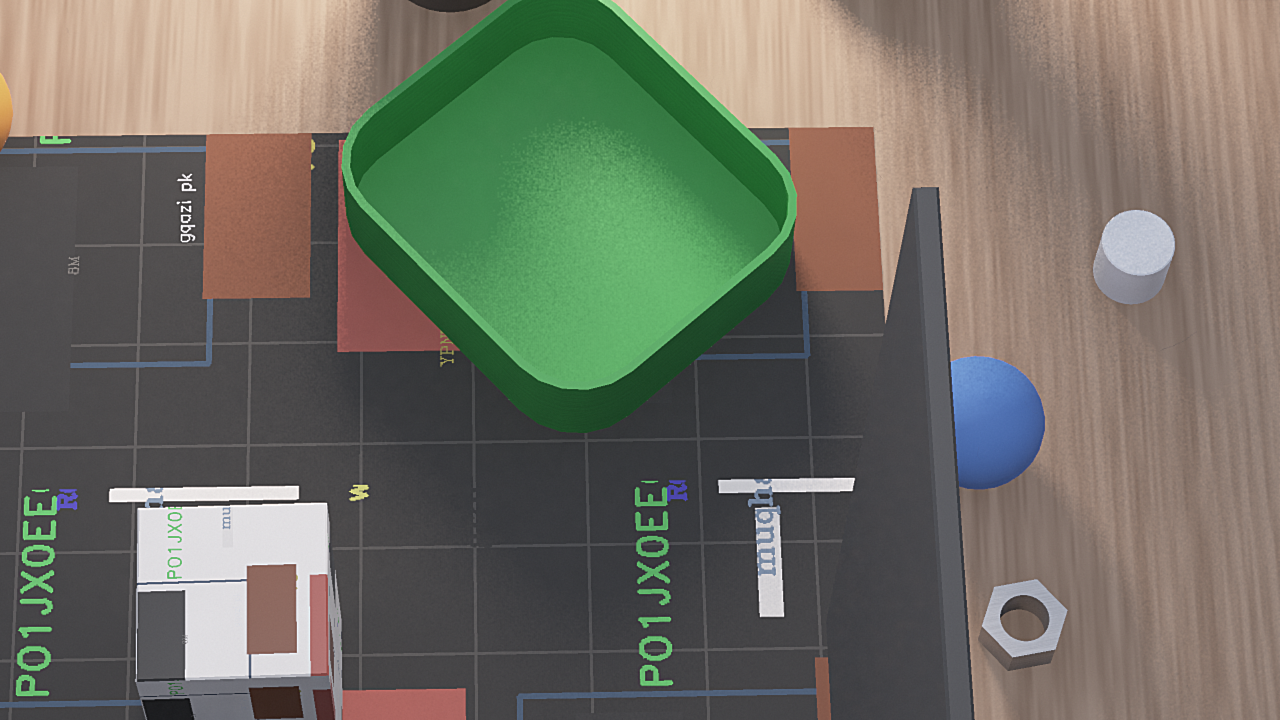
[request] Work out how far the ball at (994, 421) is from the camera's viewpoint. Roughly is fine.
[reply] 160 centimeters
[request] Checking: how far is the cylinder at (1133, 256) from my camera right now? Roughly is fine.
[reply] 166 centimeters
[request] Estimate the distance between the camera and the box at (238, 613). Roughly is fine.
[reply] 147 centimeters
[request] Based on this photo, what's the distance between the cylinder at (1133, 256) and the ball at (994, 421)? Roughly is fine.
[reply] 11 centimeters
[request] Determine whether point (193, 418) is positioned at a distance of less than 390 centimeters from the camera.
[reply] yes
